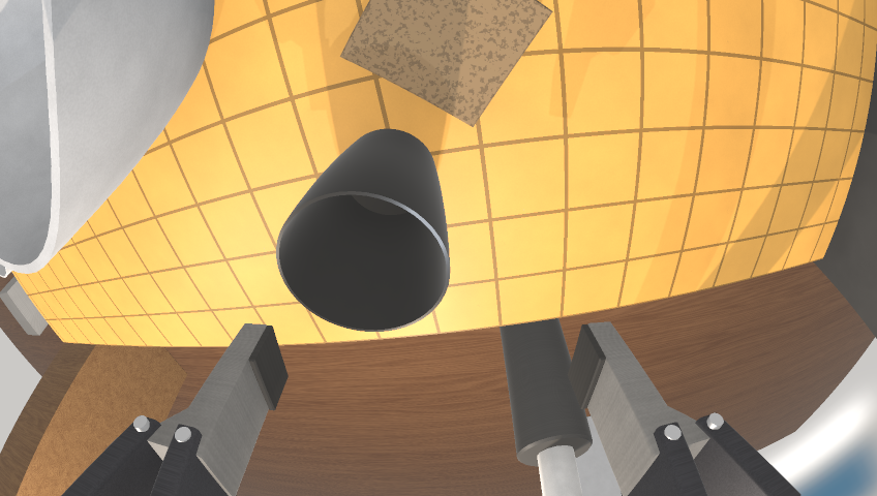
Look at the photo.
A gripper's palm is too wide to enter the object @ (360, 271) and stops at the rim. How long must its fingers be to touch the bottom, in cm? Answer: 8.1
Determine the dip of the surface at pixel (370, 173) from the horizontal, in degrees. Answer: 88
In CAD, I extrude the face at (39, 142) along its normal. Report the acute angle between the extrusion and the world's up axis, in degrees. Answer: 76
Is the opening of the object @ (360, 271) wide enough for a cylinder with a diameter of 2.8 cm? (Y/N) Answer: Y
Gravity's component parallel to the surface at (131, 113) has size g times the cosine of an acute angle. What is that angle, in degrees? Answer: 7
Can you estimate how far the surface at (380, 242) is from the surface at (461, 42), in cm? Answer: 10.5
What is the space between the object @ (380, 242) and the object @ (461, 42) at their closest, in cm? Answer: 2.1
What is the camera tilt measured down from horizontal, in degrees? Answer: 55
